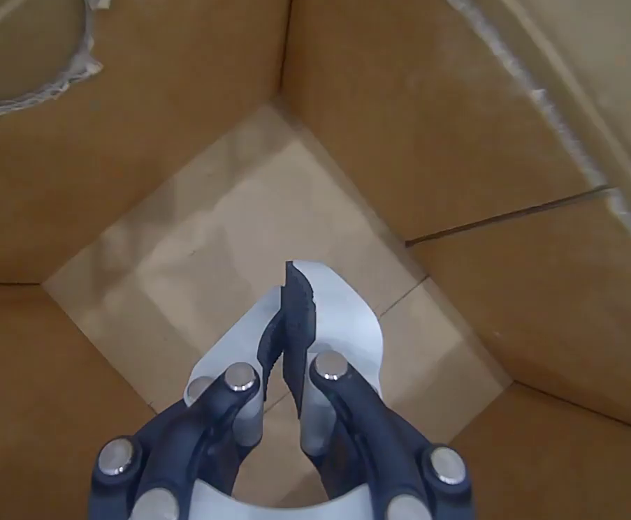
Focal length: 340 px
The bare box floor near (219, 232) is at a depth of 9.3 in.
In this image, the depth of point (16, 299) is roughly 7.1 in.
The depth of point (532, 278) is 6.6 in.
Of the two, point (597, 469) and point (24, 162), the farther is point (597, 469).
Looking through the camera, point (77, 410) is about 6.3 in away.
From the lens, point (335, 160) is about 9.7 in away.
